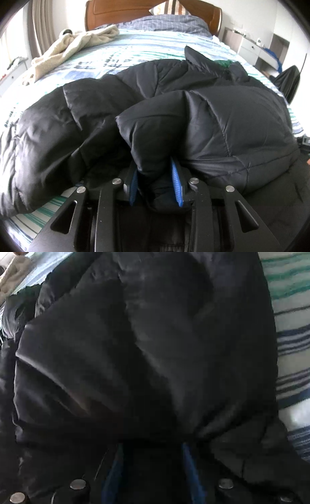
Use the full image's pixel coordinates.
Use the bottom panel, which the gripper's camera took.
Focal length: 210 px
### what depth is the jacket at (148,345) at
1: 14.3 inches
2: 26.4 inches
3: 7.7 inches
4: 4.2 inches
4

### Is the distance from the camera to the spot at pixel (228,453) greater than the distance to the spot at pixel (62,375)?
1: No
2: Yes
1

### Report the depth value at the spot at pixel (18,457).
1: 9.1 inches
2: 2.0 inches
3: 4.3 inches
3

### What's the depth of the spot at pixel (83,497) in this frame?
1: 2.4 inches
2: 1.1 inches
3: 0.5 inches
4: 5.3 inches
1

### Now find how far the jacket at (148,345) is from the spot at pixel (279,479).
1: 0.9 inches
2: 1.7 inches
3: 3.4 inches
4: 6.8 inches
3

### Which is at a greater distance from the camera, the spot at pixel (198,364) or the spot at pixel (51,320)?
1: the spot at pixel (51,320)
2: the spot at pixel (198,364)
1

### Tell me how far it is between the spot at pixel (228,453) and the spot at pixel (198,364).
1: 1.7 inches
2: 8.0 inches
3: 17.5 inches
4: 3.7 inches
1

